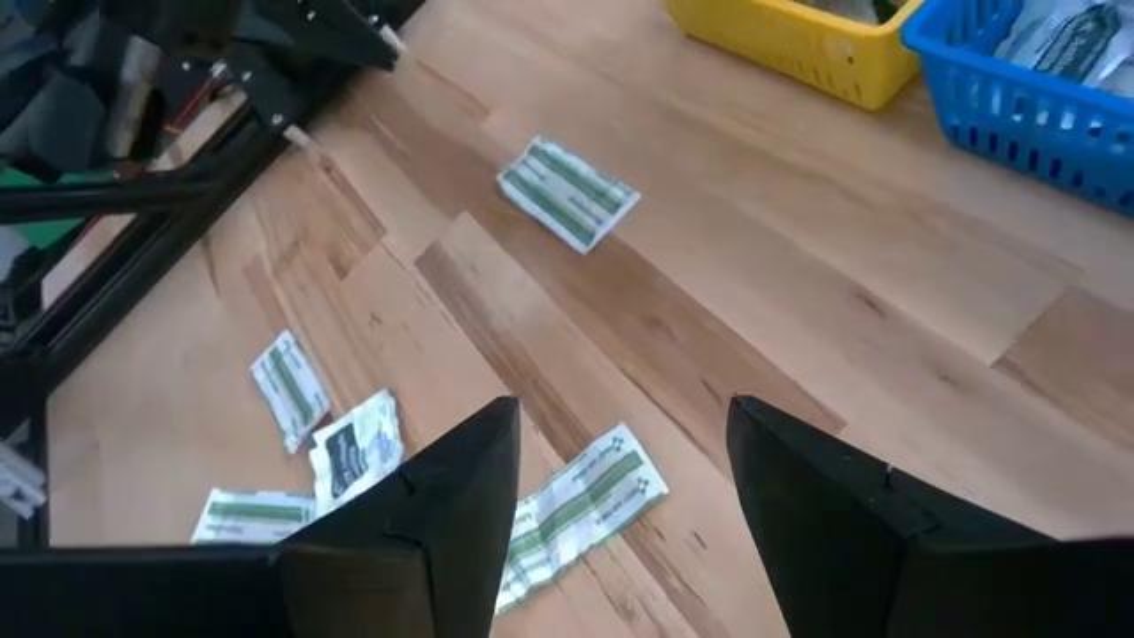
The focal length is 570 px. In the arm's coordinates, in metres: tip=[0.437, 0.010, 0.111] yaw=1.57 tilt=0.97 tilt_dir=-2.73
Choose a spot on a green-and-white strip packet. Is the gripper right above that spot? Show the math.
Green-and-white strip packet: at (560, 192)
Spot straight below the gripper: (778, 512)
Offset right in the picture: about -0.085 m
Offset up in the picture: about 0.171 m
Picture right, in the arm's axes = (cos(yaw), sin(yaw)) = (cos(1.57), sin(1.57)) = (0.001, 1.000)
Picture up, in the arm's axes = (-sin(yaw), cos(yaw)) = (-1.000, 0.001)
Move = offset right * picture right + offset up * picture up = -0.085 * (0.001, 1.000) + 0.171 * (-1.000, 0.001) = (-0.171, -0.085) m
New position = tip + move = (0.437, 0.010) + (-0.171, -0.085) = (0.266, -0.075) m
Distance to move = sqrt((-0.171)^2 + (-0.085)^2) = 0.191 m
Lined up (within 0.02 m)? 0.191 >= 0.02, so no
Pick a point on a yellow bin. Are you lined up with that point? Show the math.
Yellow bin: at (840, 54)
Spot straight below the gripper: (778, 512)
Offset right in the picture: about 0.057 m
Offset up in the picture: about 0.157 m
Picture right, in the arm's axes = (cos(yaw), sin(yaw)) = (cos(1.57), sin(1.57)) = (0.001, 1.000)
Picture up, in the arm's axes = (-sin(yaw), cos(yaw)) = (-1.000, 0.001)
Move = offset right * picture right + offset up * picture up = 0.057 * (0.001, 1.000) + 0.157 * (-1.000, 0.001) = (-0.157, 0.057) m
New position = tip + move = (0.437, 0.010) + (-0.157, 0.057) = (0.280, 0.067) m
Distance to move = sqrt((-0.157)^2 + 0.057^2) = 0.167 m
Lined up (within 0.02 m)? 0.167 >= 0.02, so no
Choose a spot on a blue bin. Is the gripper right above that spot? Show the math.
Blue bin: at (1046, 124)
Spot straight below the gripper: (778, 512)
Offset right in the picture: about 0.104 m
Offset up in the picture: about 0.100 m
Picture right, in the arm's axes = (cos(yaw), sin(yaw)) = (cos(1.57), sin(1.57)) = (0.001, 1.000)
Picture up, in the arm's axes = (-sin(yaw), cos(yaw)) = (-1.000, 0.001)
Move = offset right * picture right + offset up * picture up = 0.104 * (0.001, 1.000) + 0.100 * (-1.000, 0.001) = (-0.100, 0.104) m
New position = tip + move = (0.437, 0.010) + (-0.100, 0.104) = (0.337, 0.114) m
Distance to move = sqrt((-0.100)^2 + 0.104^2) = 0.144 m
Lined up (within 0.02 m)? 0.144 >= 0.02, so no
